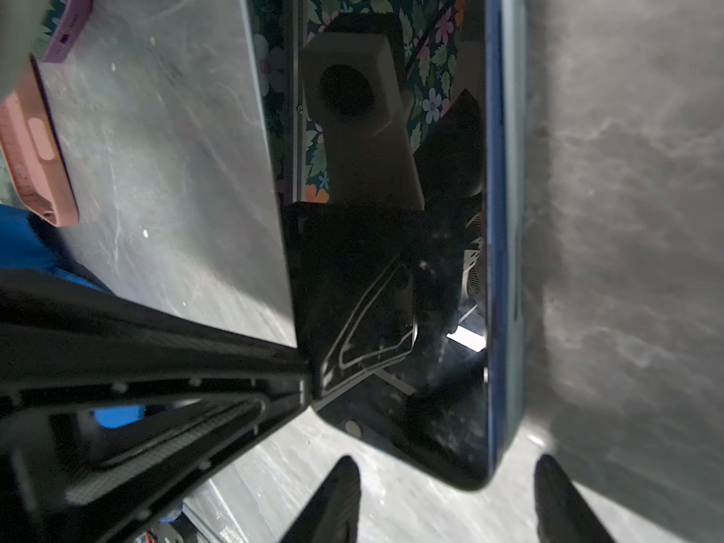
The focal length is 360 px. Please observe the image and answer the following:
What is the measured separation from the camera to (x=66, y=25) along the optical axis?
19.2cm

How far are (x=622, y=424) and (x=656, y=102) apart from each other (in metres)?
0.067

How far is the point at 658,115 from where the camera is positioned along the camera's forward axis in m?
0.056

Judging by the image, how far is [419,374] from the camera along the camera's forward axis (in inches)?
3.72

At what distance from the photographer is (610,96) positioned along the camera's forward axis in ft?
0.198

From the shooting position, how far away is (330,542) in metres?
0.076

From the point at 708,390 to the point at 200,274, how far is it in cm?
19.9

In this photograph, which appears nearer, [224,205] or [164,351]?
[164,351]

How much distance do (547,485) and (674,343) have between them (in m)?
0.040

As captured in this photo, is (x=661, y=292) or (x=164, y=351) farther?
(x=164, y=351)

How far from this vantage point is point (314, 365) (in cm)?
12.0

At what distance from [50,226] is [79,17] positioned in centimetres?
18.6

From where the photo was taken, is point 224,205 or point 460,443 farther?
point 224,205

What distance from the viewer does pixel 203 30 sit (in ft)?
0.452

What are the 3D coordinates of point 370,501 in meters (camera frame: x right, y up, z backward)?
(0.005, -0.091, -0.156)

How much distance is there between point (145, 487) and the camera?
109 mm

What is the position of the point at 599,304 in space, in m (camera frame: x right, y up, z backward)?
(0.053, -0.007, -0.072)

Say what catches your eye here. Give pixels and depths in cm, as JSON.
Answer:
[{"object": "purple case", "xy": [72, 9], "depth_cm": 18.2}, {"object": "phone", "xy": [405, 292], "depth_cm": 9.3}]
